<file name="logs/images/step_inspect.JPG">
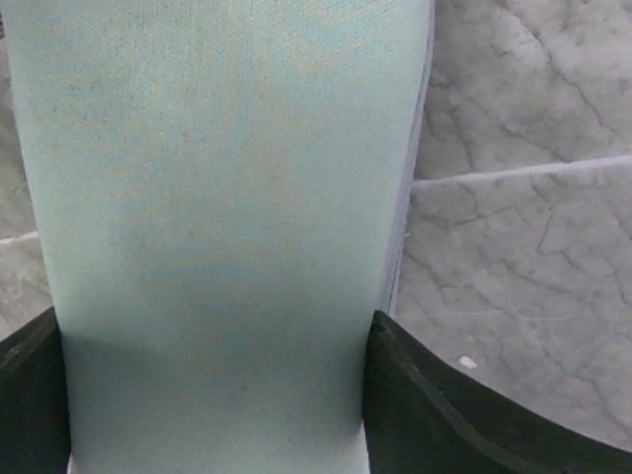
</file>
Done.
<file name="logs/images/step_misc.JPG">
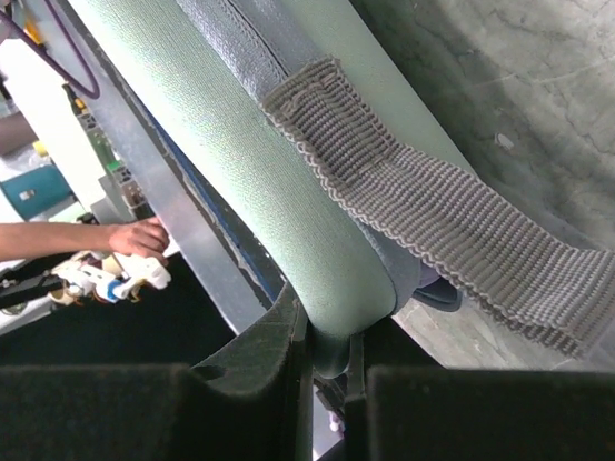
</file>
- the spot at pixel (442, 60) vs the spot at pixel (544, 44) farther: the spot at pixel (442, 60)
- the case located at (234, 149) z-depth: 10.2 cm
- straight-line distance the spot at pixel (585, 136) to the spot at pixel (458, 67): 3.4 cm
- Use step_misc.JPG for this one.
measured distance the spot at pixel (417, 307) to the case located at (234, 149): 11.9 cm
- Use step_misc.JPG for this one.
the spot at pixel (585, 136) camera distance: 8.9 cm
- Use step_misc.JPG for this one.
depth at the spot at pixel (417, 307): 19.3 cm
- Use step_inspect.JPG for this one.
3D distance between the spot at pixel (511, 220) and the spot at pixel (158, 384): 8.8 cm
